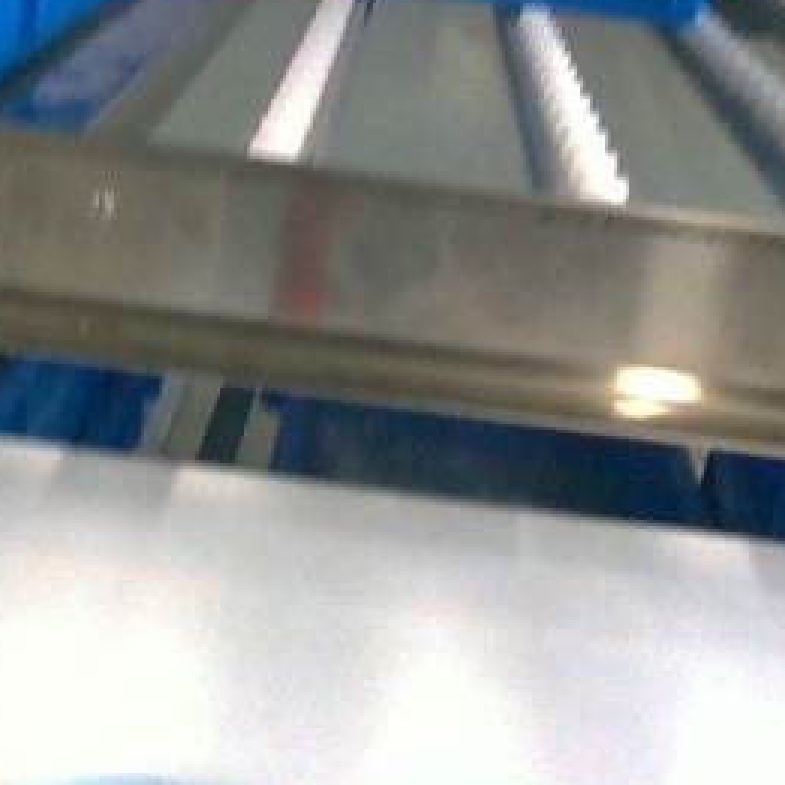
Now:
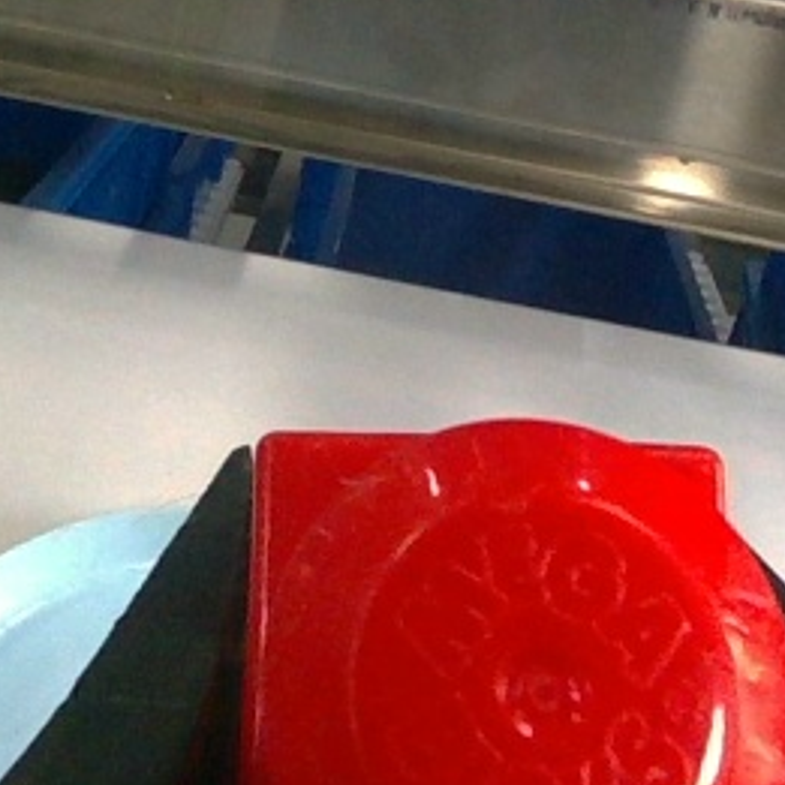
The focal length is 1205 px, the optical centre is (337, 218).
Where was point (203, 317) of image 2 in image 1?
[131, 541]
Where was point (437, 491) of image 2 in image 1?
moved
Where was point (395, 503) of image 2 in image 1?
moved
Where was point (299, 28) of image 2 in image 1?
[202, 261]
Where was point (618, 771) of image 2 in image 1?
moved
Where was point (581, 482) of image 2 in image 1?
on the gripper
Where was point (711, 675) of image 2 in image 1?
on the gripper
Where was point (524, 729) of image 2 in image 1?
out of view
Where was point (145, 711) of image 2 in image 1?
on the gripper
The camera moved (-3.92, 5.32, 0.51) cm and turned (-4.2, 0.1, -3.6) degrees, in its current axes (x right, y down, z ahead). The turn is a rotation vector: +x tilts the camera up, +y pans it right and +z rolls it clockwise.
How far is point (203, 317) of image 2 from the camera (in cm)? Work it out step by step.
In image 1: (131, 541)
Lens distortion: small
Without the rotation = (131, 541) rotated by (4.2, -0.1, 3.6) degrees = (115, 435)
Parallax in y = 435 − 317 = 118 px
Pixels from centre = 435 − 218 = 217 px
Depth = (focal length × move down − pixels from centre × move ahead) / parallax = (1205 × 5.32 − 217 × 0.51) / 118 = (6410.6 − 110.67) / 118 = 6299.93 / 118 = 53.4 cm
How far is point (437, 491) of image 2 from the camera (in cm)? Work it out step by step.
In image 1: it moved, so can't triangulate
Estimated depth ≈ 7.2 cm
